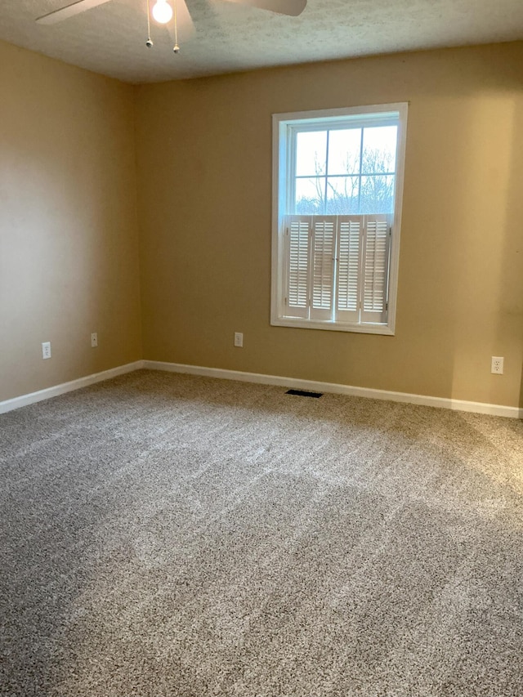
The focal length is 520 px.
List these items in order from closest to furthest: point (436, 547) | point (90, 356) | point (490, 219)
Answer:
point (436, 547) < point (490, 219) < point (90, 356)

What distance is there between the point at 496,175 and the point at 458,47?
0.85 m

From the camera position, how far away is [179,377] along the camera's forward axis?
4.51 meters

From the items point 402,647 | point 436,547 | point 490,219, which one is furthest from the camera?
point 490,219

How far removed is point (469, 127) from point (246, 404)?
240 cm

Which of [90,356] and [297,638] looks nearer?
[297,638]

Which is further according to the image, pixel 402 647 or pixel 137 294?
pixel 137 294

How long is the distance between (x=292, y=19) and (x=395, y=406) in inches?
101

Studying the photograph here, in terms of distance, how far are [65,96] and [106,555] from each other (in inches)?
131

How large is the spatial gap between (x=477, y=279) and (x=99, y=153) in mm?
3065

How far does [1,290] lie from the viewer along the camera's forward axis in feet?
11.5

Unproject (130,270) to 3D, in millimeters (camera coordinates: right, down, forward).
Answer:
(-1175, -703, 4625)

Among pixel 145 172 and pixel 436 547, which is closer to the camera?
pixel 436 547

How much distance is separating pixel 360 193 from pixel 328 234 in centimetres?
38

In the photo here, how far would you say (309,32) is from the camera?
123 inches

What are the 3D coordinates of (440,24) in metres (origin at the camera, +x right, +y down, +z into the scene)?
(1.03, -1.87, 2.98)

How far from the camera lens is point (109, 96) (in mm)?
4199

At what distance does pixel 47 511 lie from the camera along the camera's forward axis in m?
2.28

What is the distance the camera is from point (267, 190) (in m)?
4.05

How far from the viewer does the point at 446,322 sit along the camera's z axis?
3646 millimetres

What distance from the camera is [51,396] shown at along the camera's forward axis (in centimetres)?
391

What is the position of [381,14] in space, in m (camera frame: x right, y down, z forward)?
(0.66, -1.84, 2.85)

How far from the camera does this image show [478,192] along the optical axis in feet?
11.2
